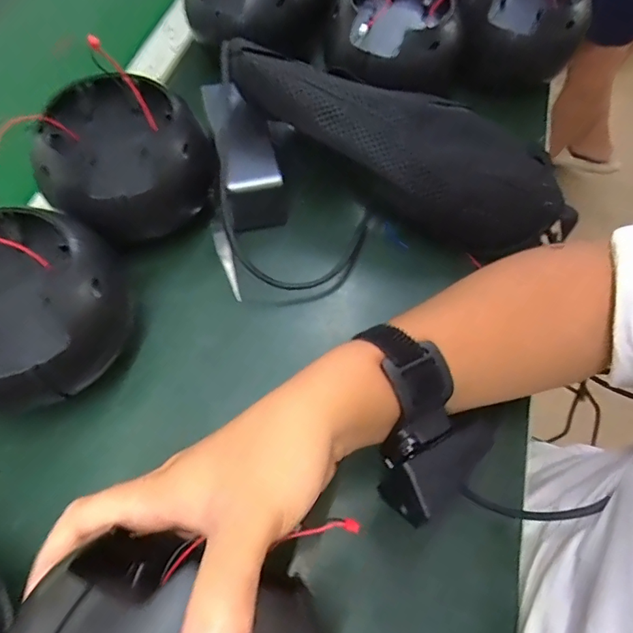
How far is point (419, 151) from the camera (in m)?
0.357
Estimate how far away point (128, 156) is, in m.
0.344
